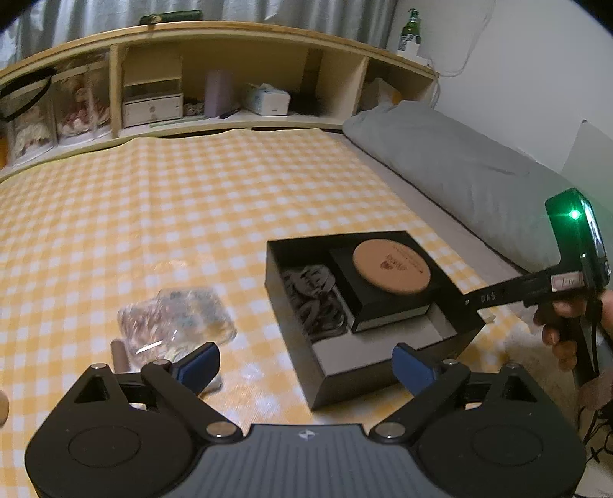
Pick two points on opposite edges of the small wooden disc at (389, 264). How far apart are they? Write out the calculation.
True size ≈ 9.7 cm
Opposite edges: (356, 248), (428, 284)
Size in the image = √((428 − 356)² + (284 − 248)²) = 80 px
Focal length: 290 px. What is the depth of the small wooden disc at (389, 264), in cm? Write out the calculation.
Distance = focal length × true size ÷ size in the image = 290 × 9.7 ÷ 80 = 35.2 cm
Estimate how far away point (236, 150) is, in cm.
58.7
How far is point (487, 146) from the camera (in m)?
0.610
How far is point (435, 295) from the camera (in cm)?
32.9
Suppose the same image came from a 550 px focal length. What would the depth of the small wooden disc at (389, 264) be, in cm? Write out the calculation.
Distance = focal length × true size ÷ size in the image = 550 × 9.7 ÷ 80 = 66.7 cm
